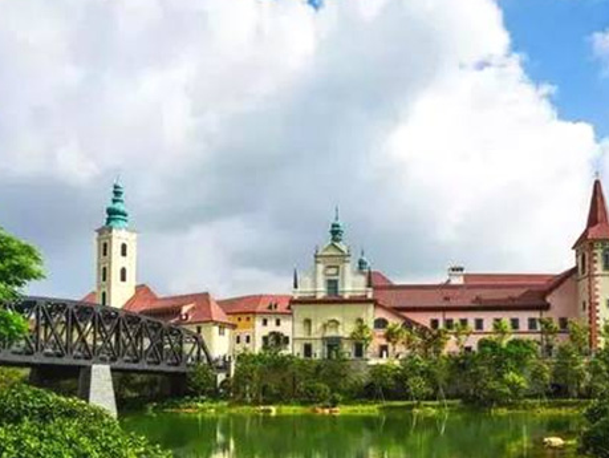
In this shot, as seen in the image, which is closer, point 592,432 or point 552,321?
point 592,432

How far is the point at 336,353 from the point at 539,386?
16.1 m

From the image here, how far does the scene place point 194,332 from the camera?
7617cm

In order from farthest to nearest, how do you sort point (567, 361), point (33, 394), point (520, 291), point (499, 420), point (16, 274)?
point (520, 291) → point (567, 361) → point (499, 420) → point (16, 274) → point (33, 394)

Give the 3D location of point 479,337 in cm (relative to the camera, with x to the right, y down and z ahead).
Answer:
(1508, 937, 7575)

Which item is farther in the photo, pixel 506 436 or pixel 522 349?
pixel 522 349

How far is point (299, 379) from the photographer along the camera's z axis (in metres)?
69.2

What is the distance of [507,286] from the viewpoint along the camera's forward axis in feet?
257

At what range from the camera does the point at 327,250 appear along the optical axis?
75.5 m

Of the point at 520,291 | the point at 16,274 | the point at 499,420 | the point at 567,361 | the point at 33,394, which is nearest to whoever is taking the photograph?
the point at 33,394

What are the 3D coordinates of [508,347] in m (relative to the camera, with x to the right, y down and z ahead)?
(15.27, 8.83, 65.68)

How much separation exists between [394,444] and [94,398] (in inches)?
824

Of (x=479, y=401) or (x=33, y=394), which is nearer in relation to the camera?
(x=33, y=394)

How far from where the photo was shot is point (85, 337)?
5852 centimetres

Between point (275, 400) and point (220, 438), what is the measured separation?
23534mm

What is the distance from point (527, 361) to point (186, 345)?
2880 centimetres

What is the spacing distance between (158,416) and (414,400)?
61.8ft

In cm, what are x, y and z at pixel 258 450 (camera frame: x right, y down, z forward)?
(-205, 979, 3916)

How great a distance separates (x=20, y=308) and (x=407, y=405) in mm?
27973

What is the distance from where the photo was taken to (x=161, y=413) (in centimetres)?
6411

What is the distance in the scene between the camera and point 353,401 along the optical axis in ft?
222

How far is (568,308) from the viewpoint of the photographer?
248 ft

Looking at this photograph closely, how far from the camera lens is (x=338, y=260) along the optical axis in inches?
2970
